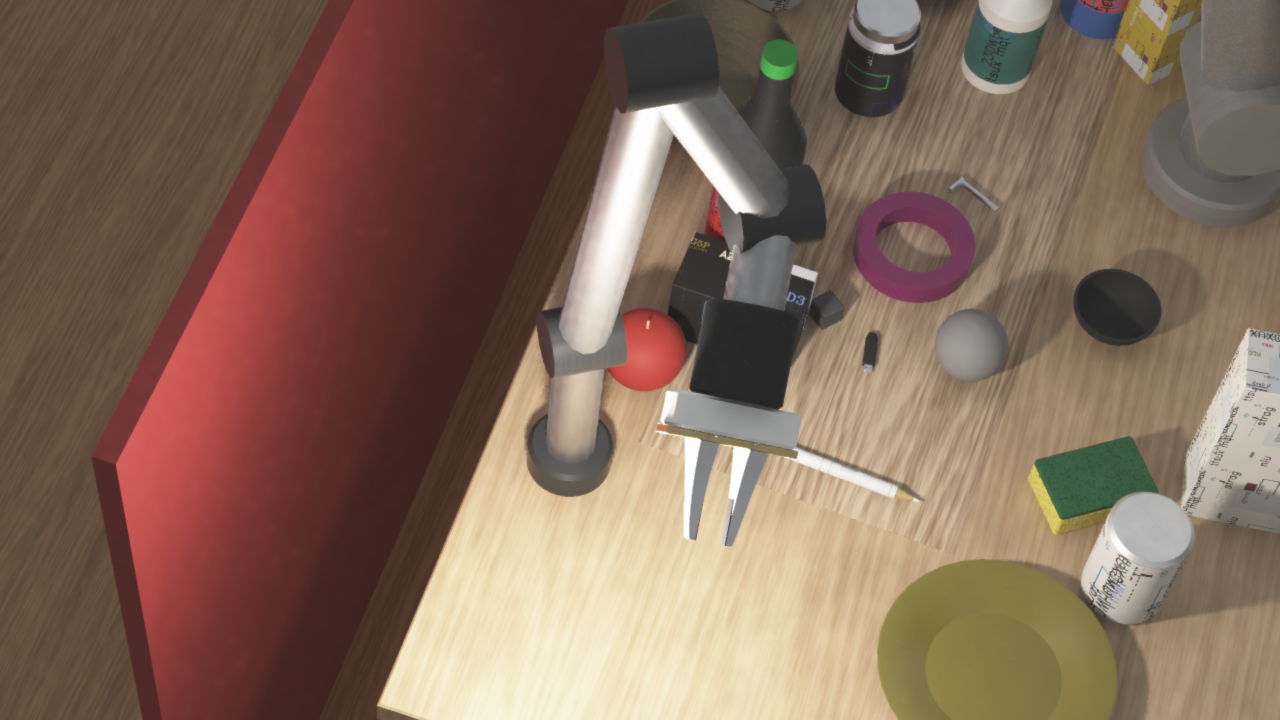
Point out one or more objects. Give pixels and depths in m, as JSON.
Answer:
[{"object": "jar", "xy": [877, 56], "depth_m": 2.432}, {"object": "bowl", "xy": [1116, 307], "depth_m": 2.407}]

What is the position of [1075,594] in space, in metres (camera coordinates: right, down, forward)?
(0.377, 0.203, 2.215)

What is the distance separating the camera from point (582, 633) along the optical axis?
7.151 ft

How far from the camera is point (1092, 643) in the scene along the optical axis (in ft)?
7.200

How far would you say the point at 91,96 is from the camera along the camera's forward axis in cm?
347.6

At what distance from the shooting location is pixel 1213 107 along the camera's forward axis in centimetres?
235.9

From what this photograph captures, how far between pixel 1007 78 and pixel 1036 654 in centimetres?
62.4

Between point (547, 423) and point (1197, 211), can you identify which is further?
point (1197, 211)

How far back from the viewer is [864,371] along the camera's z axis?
2347mm

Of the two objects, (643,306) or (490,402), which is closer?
(643,306)

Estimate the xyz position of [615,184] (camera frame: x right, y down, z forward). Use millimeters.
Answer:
(-17, -124, 1800)

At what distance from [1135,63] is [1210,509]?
1.707 feet

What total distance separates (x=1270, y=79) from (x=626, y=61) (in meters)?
0.910

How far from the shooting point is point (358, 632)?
3.064 metres

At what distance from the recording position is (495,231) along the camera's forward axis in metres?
3.163

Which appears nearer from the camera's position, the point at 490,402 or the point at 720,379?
the point at 720,379

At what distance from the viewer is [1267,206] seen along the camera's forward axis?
2465 mm

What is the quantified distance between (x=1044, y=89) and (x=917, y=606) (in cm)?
61.8
